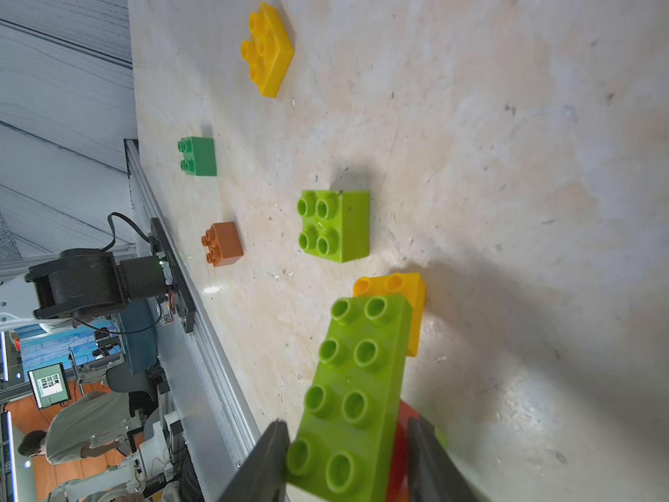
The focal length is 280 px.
| the long lime brick at <357, 391> depth (from camera) (meters) | 0.084 |
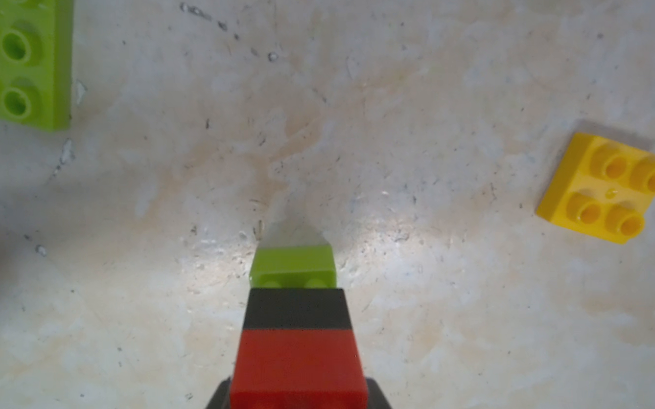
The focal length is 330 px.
| the table at <397, 65> depth (from camera) (meters) | 0.117 |
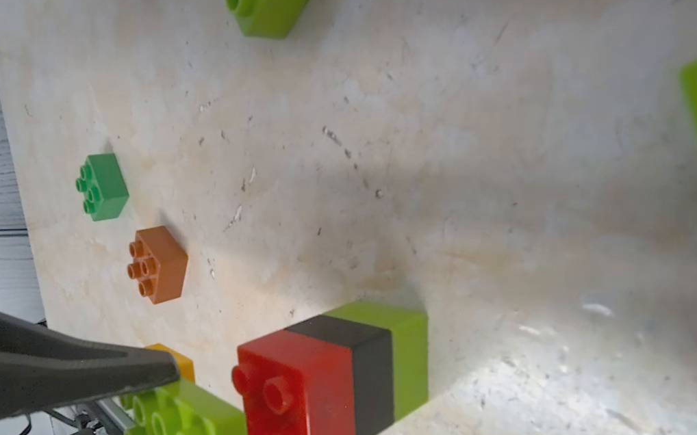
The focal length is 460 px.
| the point at <650, 48> depth (from camera) (meters) | 0.117 |
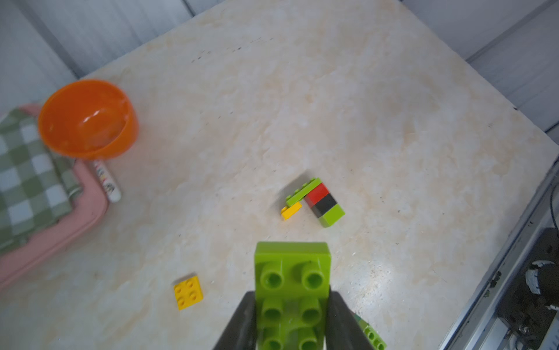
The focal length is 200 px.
| the pink tray at <71, 225> depth (from camera) (meters) | 0.268 |
